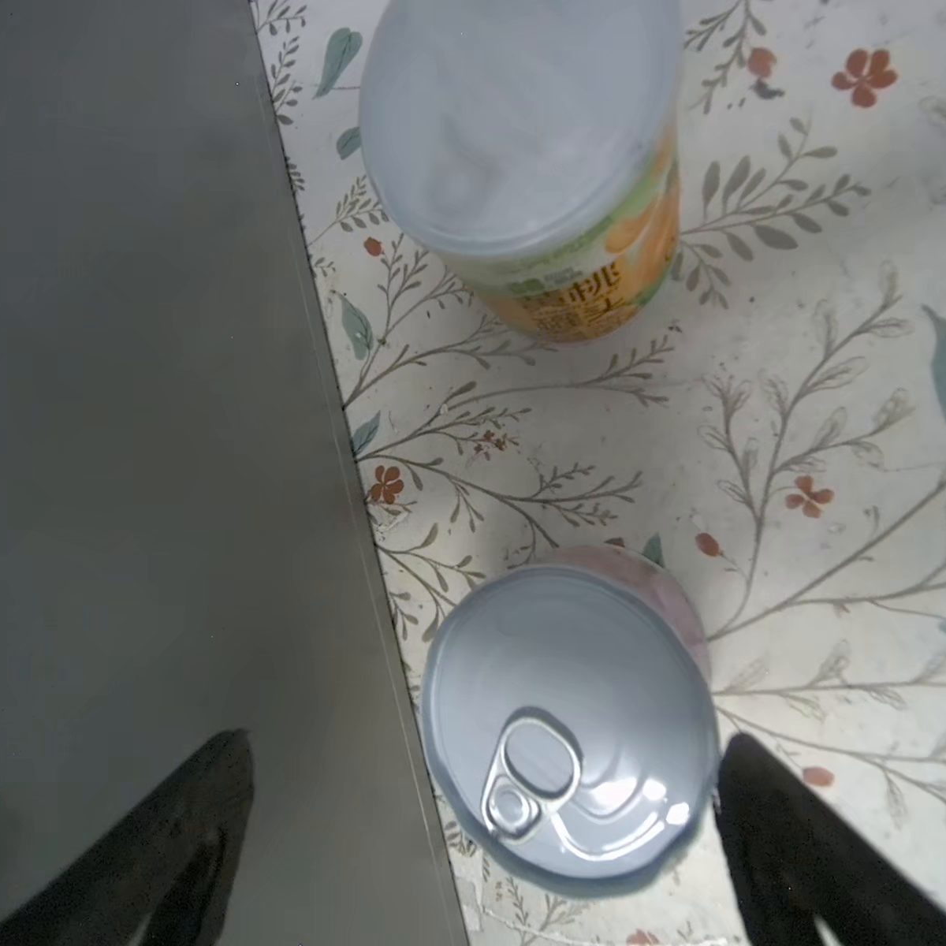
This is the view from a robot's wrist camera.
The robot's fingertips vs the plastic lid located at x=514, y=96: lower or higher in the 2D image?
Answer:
lower
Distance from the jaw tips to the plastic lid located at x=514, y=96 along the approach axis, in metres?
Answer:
0.076
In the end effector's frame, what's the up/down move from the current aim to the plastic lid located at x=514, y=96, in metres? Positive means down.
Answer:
-0.102
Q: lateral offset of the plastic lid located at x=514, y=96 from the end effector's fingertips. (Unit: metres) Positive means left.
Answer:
-0.009
